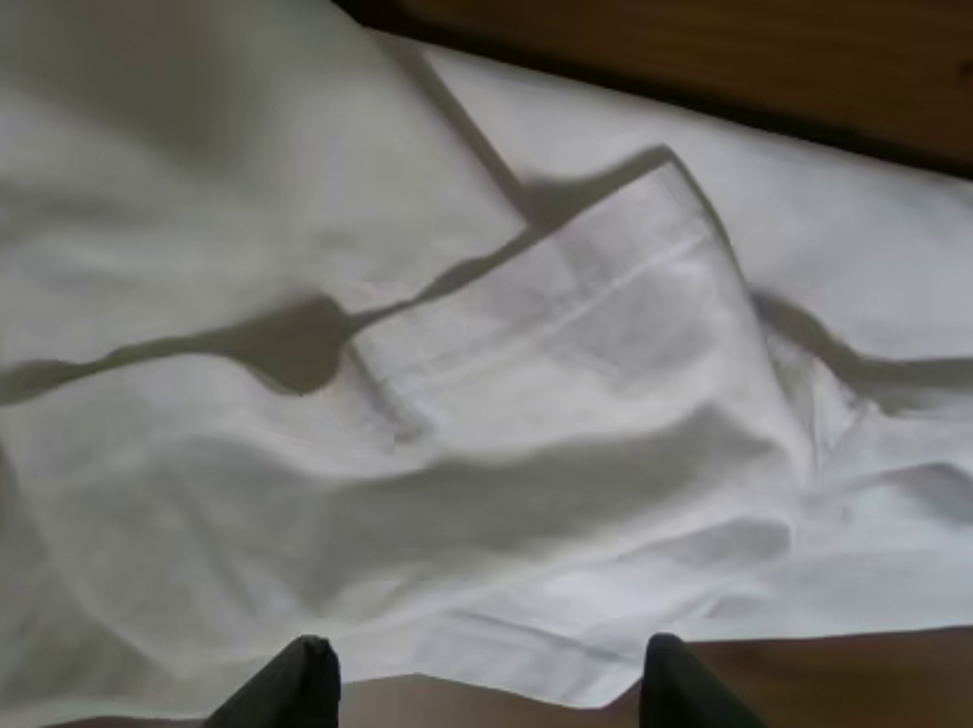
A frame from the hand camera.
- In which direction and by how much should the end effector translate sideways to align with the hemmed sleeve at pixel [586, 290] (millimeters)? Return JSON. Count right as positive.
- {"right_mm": 26}
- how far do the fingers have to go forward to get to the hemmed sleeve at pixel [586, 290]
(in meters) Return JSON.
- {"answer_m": 0.099}
